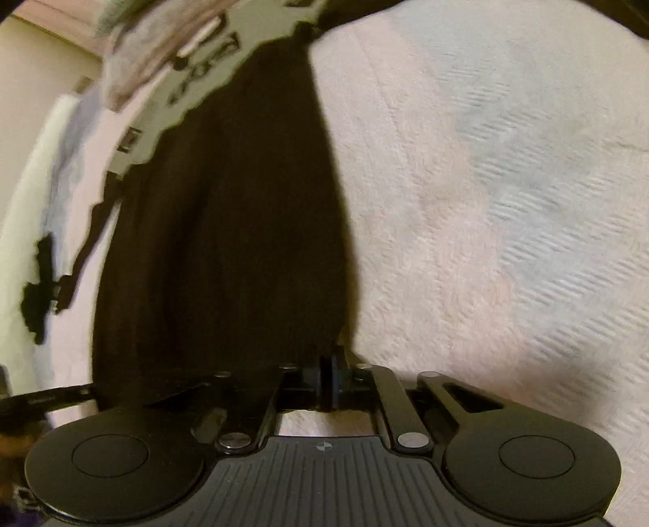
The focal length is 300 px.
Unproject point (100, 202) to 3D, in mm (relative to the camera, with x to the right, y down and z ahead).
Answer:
(-437, -160, 479)

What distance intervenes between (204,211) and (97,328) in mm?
268

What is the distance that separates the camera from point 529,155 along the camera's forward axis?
137 mm

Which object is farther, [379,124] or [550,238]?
[379,124]

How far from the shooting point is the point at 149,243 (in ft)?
0.996

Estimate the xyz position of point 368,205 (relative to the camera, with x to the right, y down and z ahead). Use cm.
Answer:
(3.0, -4.9, 18.7)

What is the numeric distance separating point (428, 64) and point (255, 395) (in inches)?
9.53

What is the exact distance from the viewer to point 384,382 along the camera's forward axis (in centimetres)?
8.8

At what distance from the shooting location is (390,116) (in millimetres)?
188

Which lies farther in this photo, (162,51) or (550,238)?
(162,51)

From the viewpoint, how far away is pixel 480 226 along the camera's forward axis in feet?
0.494

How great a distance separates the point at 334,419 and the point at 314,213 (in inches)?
5.16

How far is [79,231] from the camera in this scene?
53.5 cm

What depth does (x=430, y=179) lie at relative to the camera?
168 millimetres

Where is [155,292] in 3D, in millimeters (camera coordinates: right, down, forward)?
(-167, 10, 279)

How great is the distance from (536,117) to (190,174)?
12.29 inches

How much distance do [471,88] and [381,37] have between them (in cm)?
11.1

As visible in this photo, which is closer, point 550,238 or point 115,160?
point 550,238

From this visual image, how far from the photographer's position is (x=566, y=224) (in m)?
0.123

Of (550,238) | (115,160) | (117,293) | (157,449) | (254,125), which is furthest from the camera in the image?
(115,160)

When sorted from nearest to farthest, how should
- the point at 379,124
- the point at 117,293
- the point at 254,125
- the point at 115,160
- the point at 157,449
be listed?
the point at 157,449 < the point at 379,124 < the point at 254,125 < the point at 117,293 < the point at 115,160

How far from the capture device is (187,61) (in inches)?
16.17

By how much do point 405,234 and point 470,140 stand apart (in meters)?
0.075
